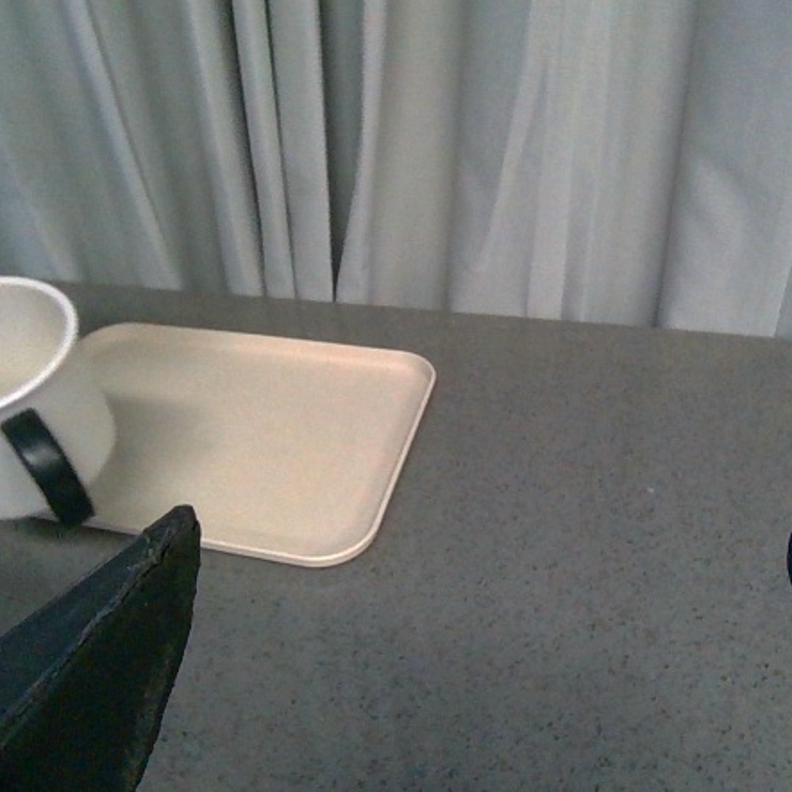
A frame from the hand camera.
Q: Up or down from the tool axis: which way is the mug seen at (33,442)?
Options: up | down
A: down
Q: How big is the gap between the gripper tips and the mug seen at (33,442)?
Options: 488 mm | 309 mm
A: 309 mm
